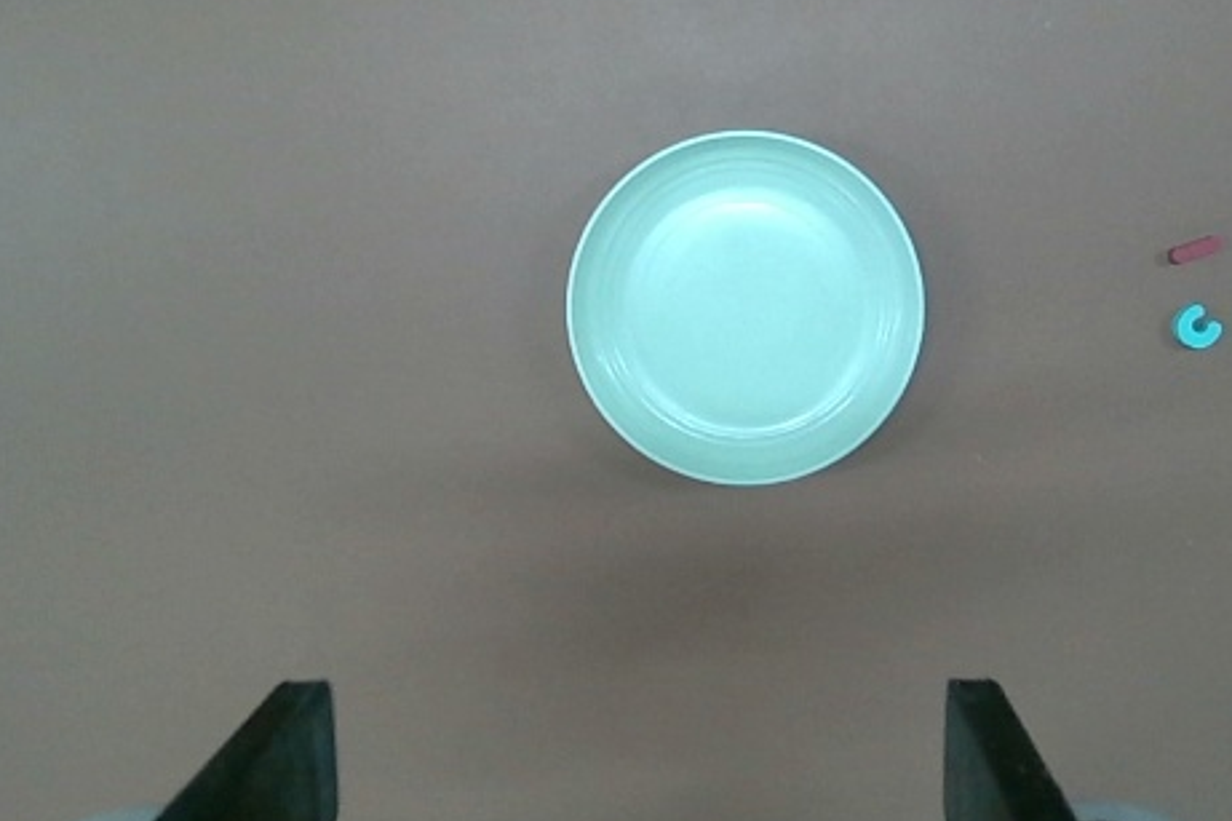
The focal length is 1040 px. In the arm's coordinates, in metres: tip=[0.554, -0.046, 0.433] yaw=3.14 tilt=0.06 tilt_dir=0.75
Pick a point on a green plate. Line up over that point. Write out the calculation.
Green plate: pixel (744, 274)
Spot straight below the gripper: (726, 320)
Error right in the picture ~ 0.011 m
Error up in the picture ~ 0.026 m
Picture right, in the arm's axes = (cos(yaw), sin(yaw)) = (cos(3.14), sin(3.14)) = (-1.000, 0.002)
Picture up, in the arm's axes = (-sin(yaw), cos(yaw)) = (-0.002, -1.000)
Move = error right * picture right + error up * picture up = 0.011 * (-1.000, 0.002) + 0.026 * (-0.002, -1.000) = (-0.011, -0.026) m
Target = tip + move = (0.554, -0.046) + (-0.011, -0.026) = (0.543, -0.072) m
Length of the move = sqrt((-0.011)**2 + (-0.026)**2) = 0.028 m
Lined up already (within 0.02 m)? 0.028 >= 0.02, so no
